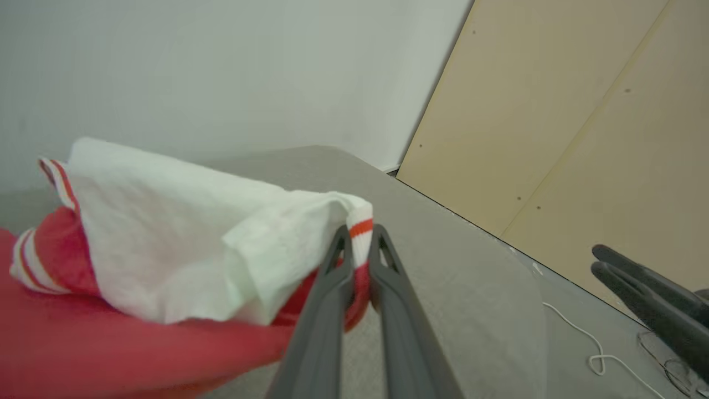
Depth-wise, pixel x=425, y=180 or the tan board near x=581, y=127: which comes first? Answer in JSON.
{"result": "tan board near x=581, y=127"}
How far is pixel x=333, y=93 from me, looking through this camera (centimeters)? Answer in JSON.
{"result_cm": 77}
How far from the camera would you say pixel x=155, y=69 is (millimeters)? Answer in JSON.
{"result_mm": 404}
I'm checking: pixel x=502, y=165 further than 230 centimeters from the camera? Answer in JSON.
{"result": false}
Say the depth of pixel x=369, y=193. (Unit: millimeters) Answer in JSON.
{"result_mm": 414}
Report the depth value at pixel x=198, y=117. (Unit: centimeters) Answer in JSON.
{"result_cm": 50}
